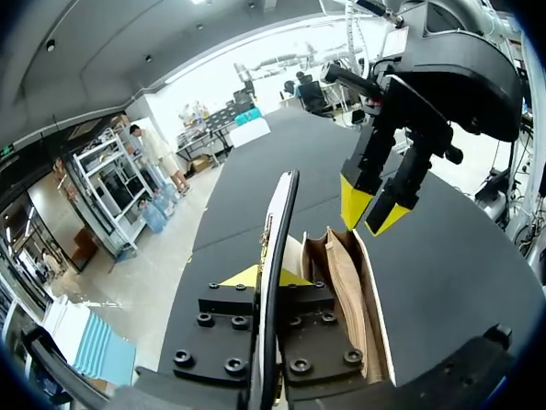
**Checking: how far is the surface at (238, 176) from my camera right now, in meters? Roughly is fine. Leave out the unit.**
0.91

**Which of the surface at (184, 271) or the surface at (404, 274) is the shorter distance from the camera?**
surface at (404, 274)

**From where the camera is, is the surface at (189, 251) the more distant one compared to the surface at (279, 62)? (yes/no)**
Yes.

